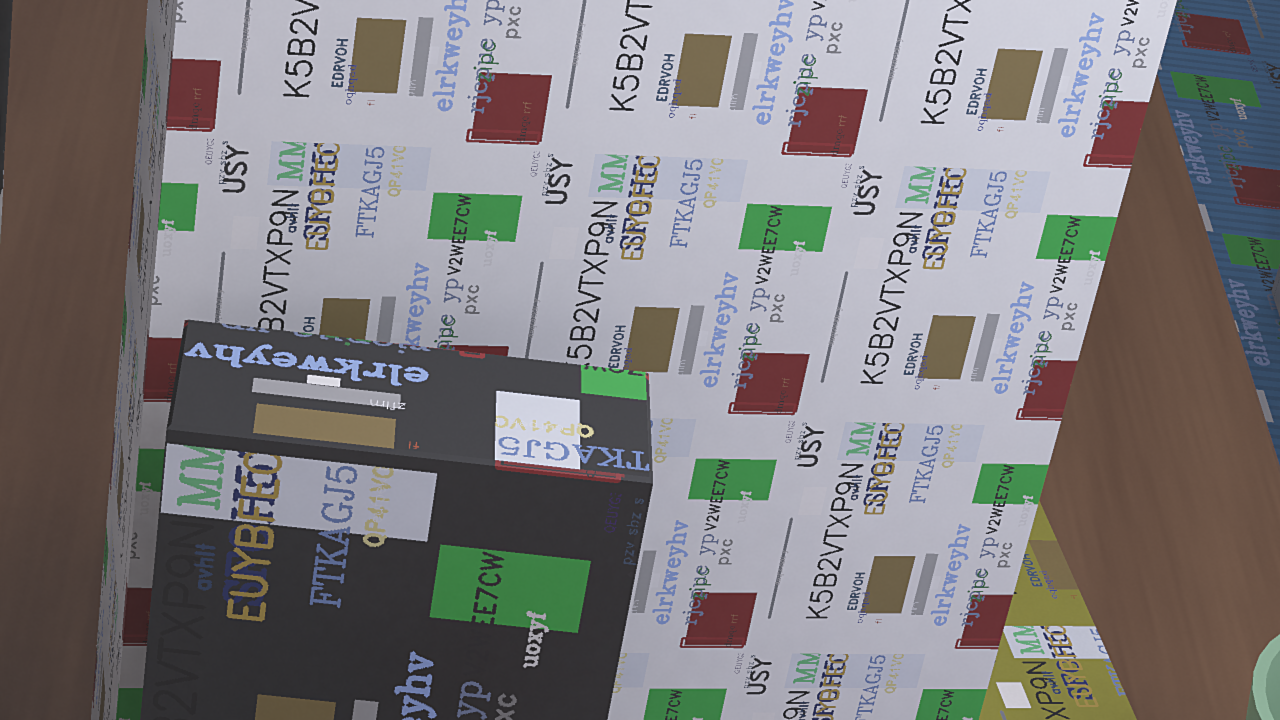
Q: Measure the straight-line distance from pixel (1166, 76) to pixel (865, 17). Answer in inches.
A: 79.4 inches
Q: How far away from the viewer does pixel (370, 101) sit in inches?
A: 24.6 inches
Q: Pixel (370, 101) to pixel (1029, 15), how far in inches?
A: 5.0 inches
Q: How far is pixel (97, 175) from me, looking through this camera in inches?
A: 40.5 inches
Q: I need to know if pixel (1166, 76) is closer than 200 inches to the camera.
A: yes
